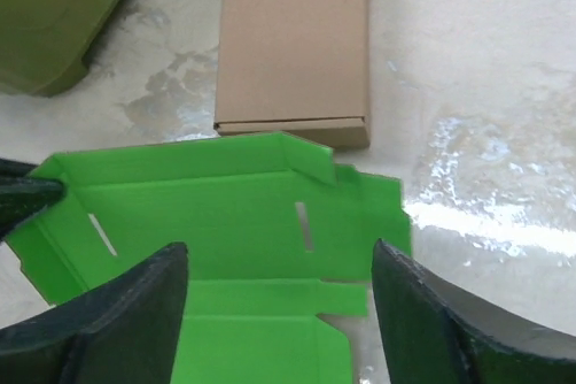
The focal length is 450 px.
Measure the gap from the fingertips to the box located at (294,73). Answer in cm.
15.2cm.
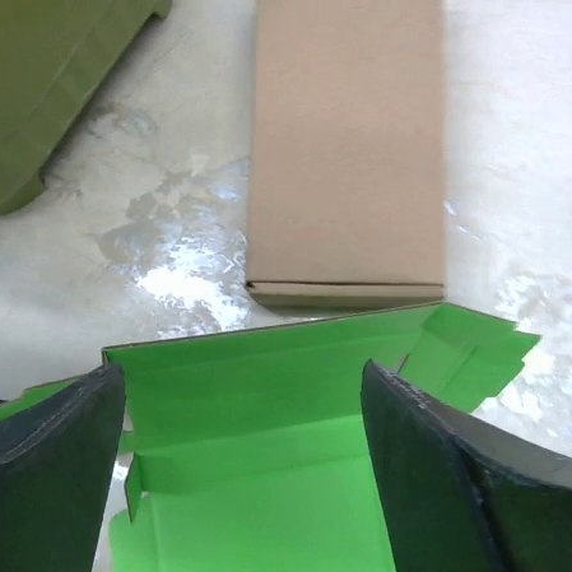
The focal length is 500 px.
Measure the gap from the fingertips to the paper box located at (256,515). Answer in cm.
13.5cm.
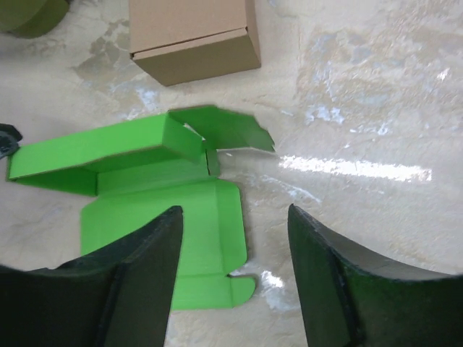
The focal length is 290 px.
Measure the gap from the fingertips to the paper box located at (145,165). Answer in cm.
13.6cm.
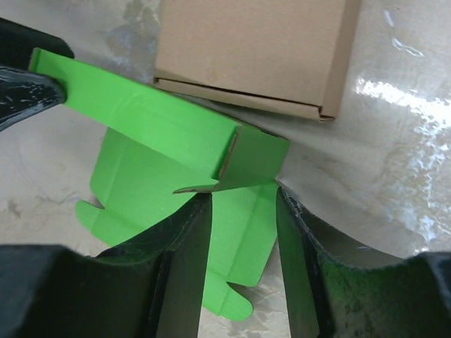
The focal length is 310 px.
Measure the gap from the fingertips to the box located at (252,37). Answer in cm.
7.3cm.
